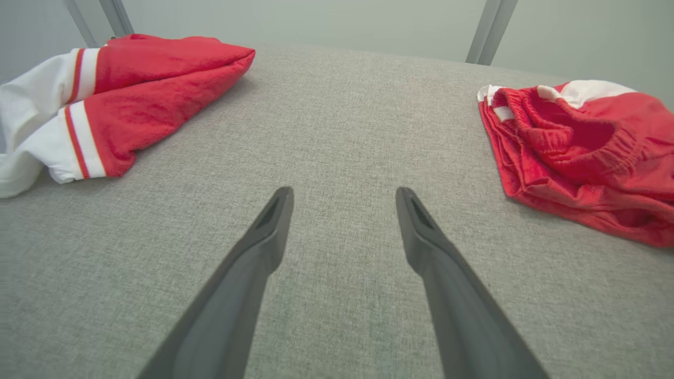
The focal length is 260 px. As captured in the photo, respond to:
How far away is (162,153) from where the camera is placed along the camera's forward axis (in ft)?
0.669

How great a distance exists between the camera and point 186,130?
0.225m

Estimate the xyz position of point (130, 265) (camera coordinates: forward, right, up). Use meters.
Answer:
(0.146, -0.120, -0.049)

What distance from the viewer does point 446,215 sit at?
0.557 ft

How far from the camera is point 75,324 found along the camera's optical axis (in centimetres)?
12.6

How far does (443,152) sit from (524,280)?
10.5cm

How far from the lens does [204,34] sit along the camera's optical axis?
0.716 m

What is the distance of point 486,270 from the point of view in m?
0.147

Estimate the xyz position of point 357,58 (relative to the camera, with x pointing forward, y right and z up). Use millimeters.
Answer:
(352, 29, 170)

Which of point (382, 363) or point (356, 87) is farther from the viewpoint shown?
point (356, 87)

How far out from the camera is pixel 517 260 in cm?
15.1

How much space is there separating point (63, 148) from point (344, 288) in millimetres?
205

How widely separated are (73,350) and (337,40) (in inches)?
28.69

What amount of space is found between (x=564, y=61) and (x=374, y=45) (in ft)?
1.562

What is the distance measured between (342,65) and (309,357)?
314mm

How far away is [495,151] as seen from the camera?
20.7 cm

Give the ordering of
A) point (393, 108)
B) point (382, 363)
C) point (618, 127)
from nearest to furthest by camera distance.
point (382, 363) < point (618, 127) < point (393, 108)

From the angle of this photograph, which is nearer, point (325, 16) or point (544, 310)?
point (544, 310)

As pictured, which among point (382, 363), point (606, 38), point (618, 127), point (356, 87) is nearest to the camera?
point (382, 363)

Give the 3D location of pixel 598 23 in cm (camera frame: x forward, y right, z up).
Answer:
(54.1, 59.8, 36.0)

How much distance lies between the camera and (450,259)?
0.070 meters

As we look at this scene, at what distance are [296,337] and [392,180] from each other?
0.385ft

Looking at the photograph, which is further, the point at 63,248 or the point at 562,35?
the point at 562,35
